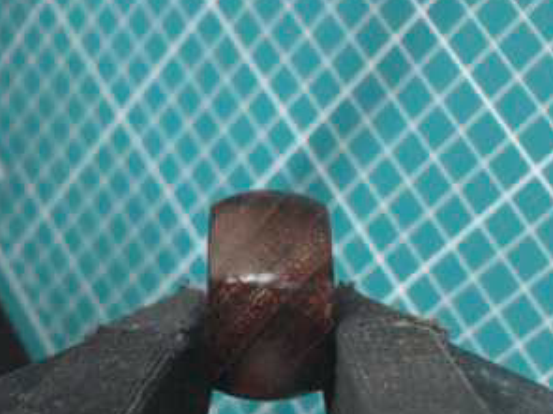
From the viewpoint of this photo, pixel column 113, row 115 is 37 cm away.
From the viewpoint of this photo, pixel column 379, row 40 is 31 cm away.
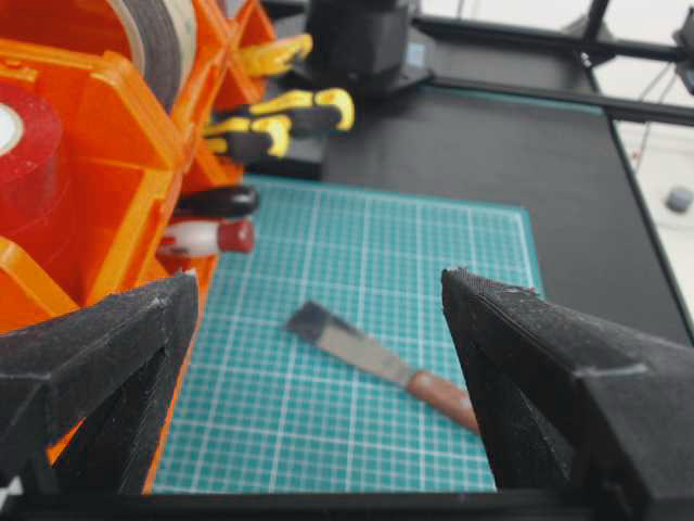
From the viewpoint of this photo, pixel column 647, row 299 is 65 cm away.
From the viewpoint of this photo, pixel column 608, row 331 is 10 cm away.
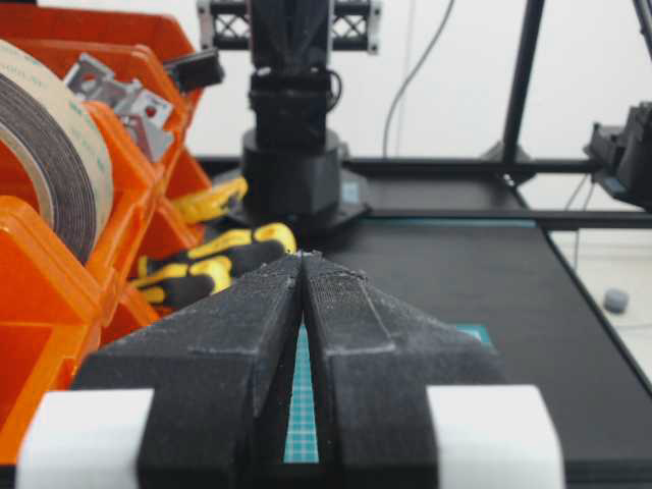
From the viewpoint of this photo, pixel column 530, row 213 is 91 cm away.
From the viewpoint of this photo, pixel column 392, row 207 is 95 cm away.
